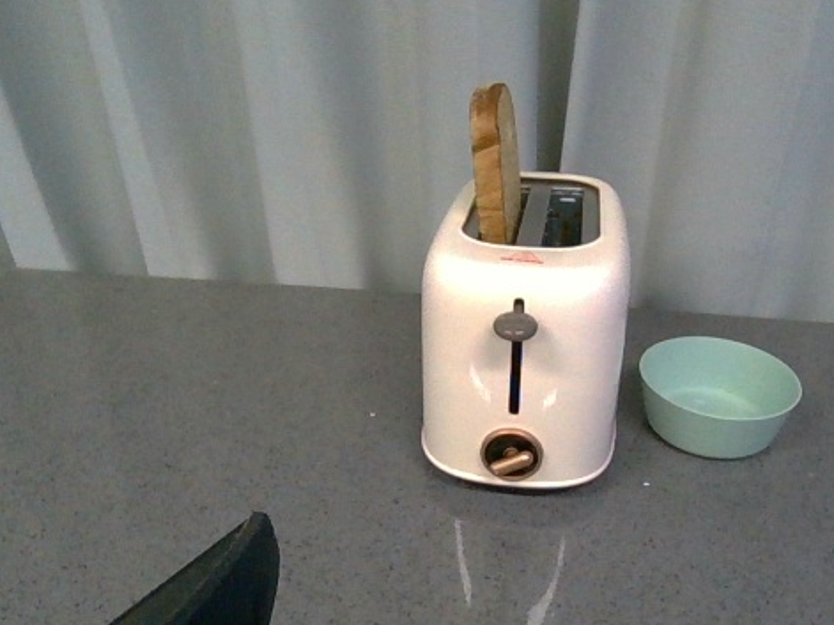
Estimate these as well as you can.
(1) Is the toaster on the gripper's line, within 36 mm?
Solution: No.
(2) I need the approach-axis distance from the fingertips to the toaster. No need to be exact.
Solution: About 273 mm.
